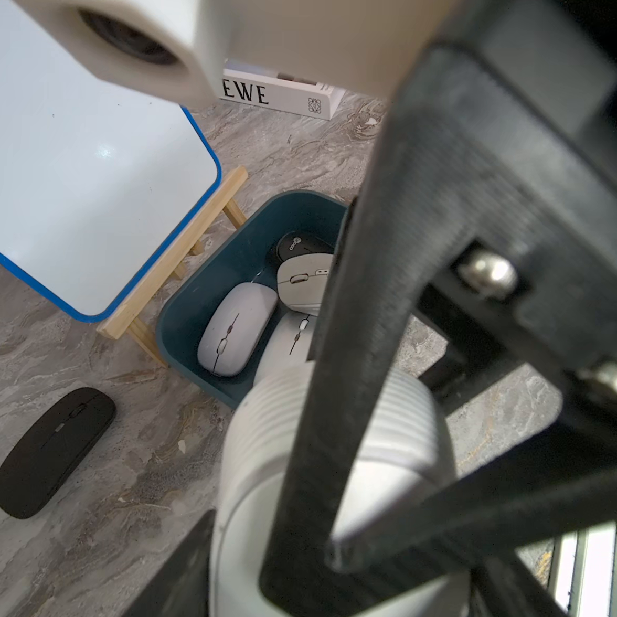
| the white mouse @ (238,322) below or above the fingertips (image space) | above |
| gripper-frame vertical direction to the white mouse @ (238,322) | down |
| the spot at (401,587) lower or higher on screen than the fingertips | lower |
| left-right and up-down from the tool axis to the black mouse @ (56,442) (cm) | left 25, down 15 |
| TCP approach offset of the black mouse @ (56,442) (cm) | 17 |
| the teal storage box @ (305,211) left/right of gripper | left |
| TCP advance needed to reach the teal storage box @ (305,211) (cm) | 37 |
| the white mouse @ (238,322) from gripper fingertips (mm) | 294 |
